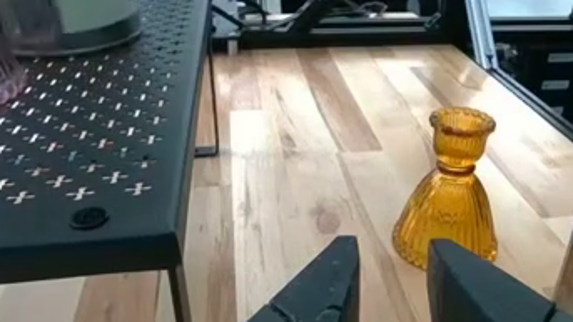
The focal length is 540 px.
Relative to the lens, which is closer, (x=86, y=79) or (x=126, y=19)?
(x=86, y=79)

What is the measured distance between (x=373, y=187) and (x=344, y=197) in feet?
0.089

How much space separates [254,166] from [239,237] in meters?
0.100

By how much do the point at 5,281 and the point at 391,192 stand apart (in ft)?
1.013

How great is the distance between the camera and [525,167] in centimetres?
44.4

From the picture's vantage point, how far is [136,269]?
0.492 ft

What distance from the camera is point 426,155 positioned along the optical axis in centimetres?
46.6

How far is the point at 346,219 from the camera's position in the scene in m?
0.387

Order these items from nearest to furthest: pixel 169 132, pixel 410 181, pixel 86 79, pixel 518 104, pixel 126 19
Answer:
pixel 169 132
pixel 86 79
pixel 126 19
pixel 410 181
pixel 518 104

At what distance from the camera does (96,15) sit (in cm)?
28.2

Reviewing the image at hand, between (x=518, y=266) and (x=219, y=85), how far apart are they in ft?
1.280

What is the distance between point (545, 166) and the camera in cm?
44.6

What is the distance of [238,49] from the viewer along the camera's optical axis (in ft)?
2.370

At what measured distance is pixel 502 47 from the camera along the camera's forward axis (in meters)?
0.723

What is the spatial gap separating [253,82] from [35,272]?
1.614 ft

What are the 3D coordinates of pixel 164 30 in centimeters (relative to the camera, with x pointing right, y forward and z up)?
(-6.8, 31.9, 7.4)

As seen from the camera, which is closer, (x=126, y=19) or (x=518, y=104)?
(x=126, y=19)

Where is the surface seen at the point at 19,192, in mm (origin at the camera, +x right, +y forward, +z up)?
(-77, 166, -9)

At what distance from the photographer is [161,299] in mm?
322

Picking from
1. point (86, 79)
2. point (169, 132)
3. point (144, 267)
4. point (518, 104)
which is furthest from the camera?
point (518, 104)

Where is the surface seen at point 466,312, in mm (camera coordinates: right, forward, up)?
(27, 78, -23)

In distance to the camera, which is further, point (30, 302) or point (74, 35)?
point (30, 302)

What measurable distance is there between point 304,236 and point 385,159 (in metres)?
0.130
